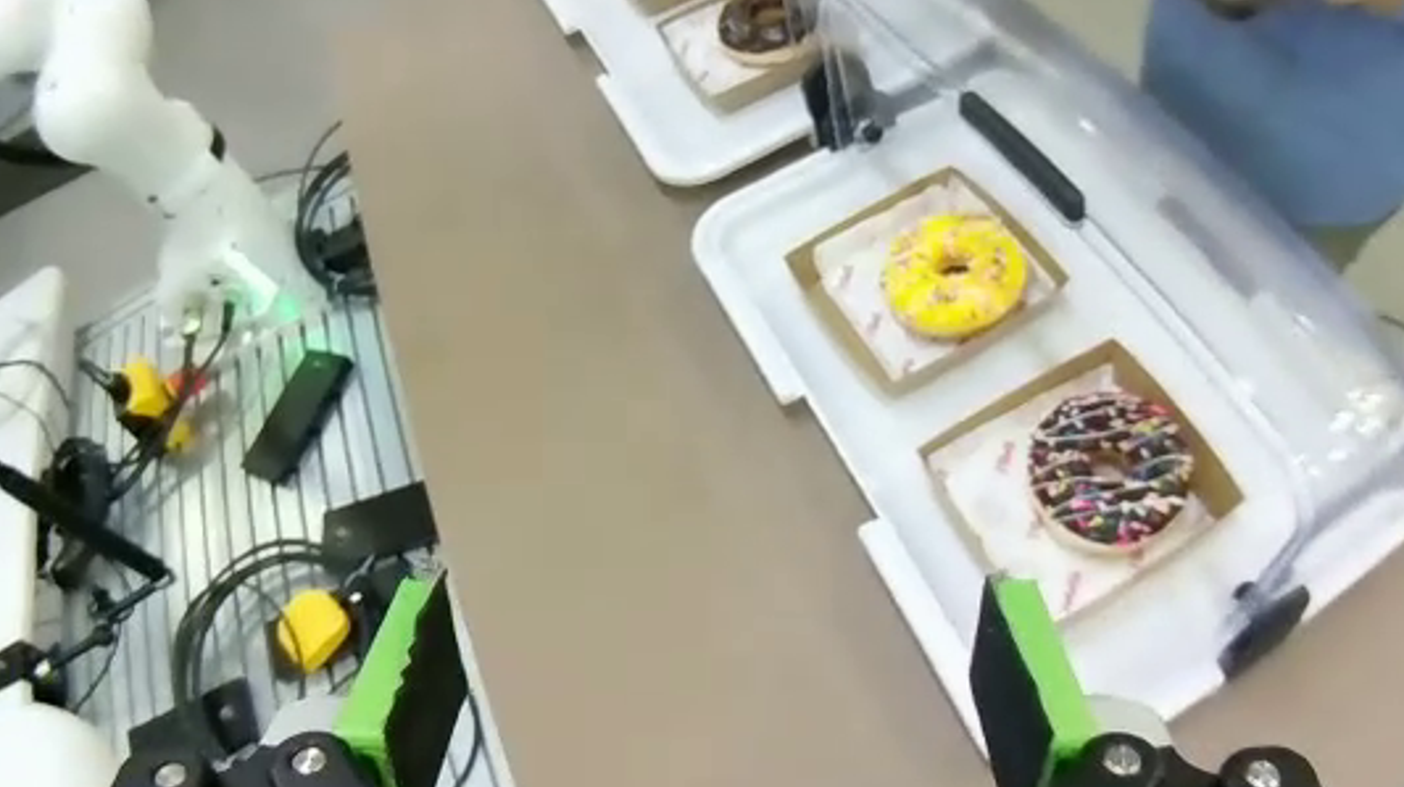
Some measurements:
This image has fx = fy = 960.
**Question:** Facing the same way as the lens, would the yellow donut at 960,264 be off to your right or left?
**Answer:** Right

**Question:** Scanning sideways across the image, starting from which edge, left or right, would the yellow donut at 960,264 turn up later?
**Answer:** Left

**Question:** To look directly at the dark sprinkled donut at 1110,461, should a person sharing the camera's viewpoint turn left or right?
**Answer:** Right

